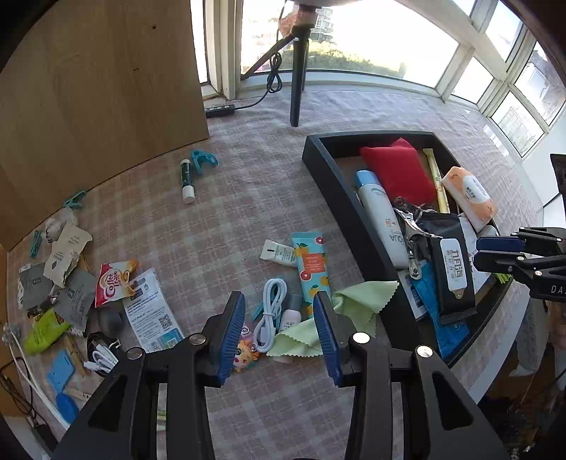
- Figure out whether pixel (313, 62) or pixel (402, 356) is nearer the camera.
= pixel (402, 356)
- Give me the range from the camera to pixel (396, 77). Report lengths in cm.
= 48.8
- I want to know how far pixel (259, 114) is from the camera. Report lengths in cm.
= 34.3
- Which has the larger depth value, pixel (397, 75) or pixel (316, 128)?
= pixel (397, 75)
- Is pixel (309, 183) nearer than 10cm to the camera or not? (yes/no)
= no
